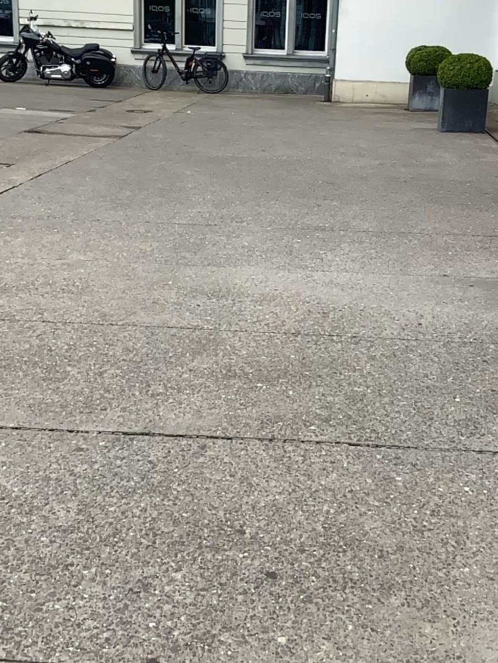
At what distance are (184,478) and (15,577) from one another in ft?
2.13

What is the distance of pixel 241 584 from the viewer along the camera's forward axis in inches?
90.9

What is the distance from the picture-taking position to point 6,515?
2.60 meters

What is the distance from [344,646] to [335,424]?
118 cm

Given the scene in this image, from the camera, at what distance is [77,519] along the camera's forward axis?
2.59 metres

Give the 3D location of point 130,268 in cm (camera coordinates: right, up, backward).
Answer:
(-66, 35, -490)

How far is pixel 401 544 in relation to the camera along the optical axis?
247 cm

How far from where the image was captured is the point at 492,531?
252cm

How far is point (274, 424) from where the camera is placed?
10.5 ft

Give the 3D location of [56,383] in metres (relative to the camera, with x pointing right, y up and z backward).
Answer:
(-0.75, -0.20, -3.50)

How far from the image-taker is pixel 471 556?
7.92ft

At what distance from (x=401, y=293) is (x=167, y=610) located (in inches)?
108

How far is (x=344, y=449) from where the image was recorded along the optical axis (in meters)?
3.01

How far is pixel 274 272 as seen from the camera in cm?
491

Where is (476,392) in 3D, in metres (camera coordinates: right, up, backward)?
(0.90, -0.24, -3.48)
